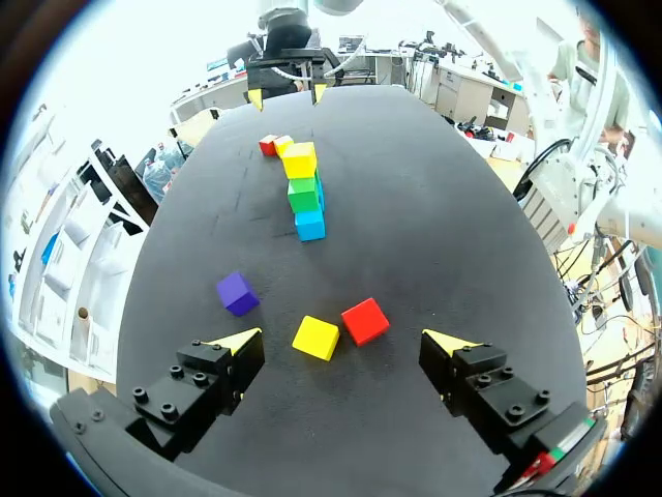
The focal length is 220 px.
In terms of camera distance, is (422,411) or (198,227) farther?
(198,227)

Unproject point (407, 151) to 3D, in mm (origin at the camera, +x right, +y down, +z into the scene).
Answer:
(121, -186, 355)

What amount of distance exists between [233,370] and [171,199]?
1.461 feet

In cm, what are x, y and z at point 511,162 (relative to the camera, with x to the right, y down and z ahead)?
(180.0, -96.3, 162.4)

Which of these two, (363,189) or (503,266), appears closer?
(503,266)

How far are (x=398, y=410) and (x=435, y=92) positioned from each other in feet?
9.60

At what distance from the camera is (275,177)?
33.4cm

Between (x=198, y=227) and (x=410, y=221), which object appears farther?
(x=198, y=227)

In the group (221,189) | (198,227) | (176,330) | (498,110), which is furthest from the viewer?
(498,110)

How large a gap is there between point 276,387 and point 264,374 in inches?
0.72

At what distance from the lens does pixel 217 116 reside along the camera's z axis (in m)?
1.16

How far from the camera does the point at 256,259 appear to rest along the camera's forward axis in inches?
9.86

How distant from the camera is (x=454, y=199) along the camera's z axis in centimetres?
28.4

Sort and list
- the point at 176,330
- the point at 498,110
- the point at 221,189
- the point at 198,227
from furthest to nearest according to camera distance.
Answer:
the point at 498,110 > the point at 221,189 > the point at 198,227 > the point at 176,330

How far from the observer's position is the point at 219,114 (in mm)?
1155

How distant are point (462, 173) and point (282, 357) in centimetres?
38.3

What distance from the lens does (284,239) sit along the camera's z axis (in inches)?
10.37

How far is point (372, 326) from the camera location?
174 mm

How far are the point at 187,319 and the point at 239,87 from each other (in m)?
3.17

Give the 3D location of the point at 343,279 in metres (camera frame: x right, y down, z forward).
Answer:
(0.003, 0.027, 0.230)

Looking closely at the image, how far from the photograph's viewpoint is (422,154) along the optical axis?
34.9 centimetres

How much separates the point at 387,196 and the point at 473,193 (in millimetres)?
147

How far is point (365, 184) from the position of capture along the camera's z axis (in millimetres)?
308
